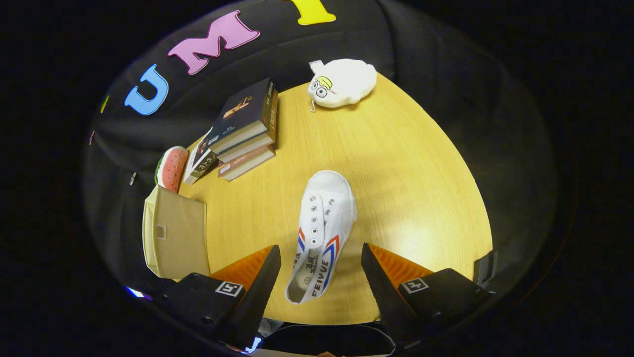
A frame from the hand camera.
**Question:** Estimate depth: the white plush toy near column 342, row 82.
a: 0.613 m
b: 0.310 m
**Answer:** b

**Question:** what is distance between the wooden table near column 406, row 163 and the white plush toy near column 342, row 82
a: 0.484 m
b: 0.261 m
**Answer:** b

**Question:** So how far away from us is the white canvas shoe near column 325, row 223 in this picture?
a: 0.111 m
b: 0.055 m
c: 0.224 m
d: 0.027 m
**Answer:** c

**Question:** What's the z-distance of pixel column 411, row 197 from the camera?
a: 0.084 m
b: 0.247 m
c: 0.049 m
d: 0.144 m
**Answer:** b

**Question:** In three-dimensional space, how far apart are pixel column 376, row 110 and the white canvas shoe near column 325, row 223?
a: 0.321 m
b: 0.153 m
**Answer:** a

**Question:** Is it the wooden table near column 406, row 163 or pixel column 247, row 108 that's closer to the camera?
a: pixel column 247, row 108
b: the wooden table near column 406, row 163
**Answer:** b

